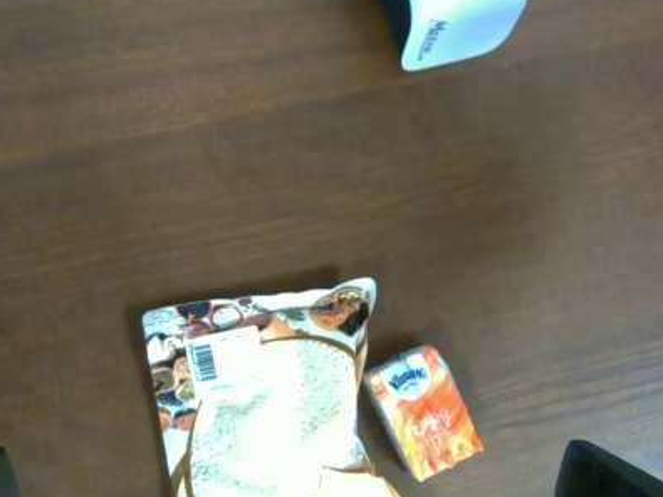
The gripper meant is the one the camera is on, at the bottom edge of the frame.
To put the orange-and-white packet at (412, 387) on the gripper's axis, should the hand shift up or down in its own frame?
down
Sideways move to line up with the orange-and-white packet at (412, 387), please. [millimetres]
right 77 mm
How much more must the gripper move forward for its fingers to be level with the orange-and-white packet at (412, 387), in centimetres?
21.5 cm
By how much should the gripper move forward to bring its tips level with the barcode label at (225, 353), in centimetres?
23.0 cm
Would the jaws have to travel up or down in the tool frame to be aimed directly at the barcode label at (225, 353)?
down
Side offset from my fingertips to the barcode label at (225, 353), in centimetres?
left 4.4 cm
